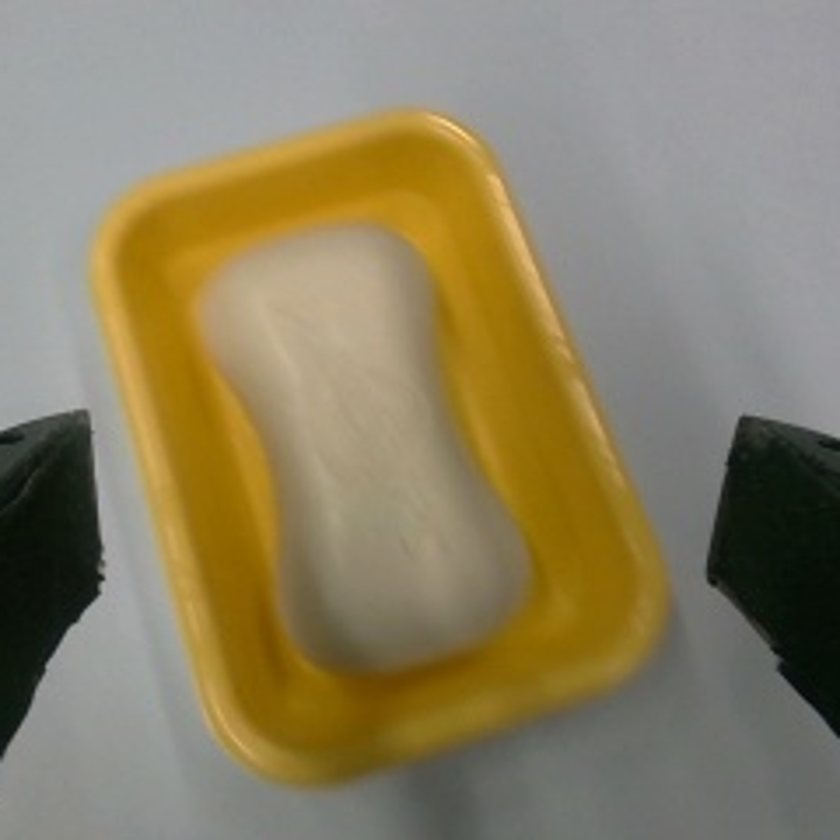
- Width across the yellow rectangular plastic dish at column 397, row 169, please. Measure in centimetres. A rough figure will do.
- About 9 cm across.
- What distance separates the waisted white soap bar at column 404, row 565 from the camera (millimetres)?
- About 141 mm from the camera.
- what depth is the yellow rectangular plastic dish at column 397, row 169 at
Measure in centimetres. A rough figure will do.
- Depth: 18 cm.
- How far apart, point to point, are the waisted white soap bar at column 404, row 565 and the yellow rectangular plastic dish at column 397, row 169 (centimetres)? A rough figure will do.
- Looks like 9 cm.
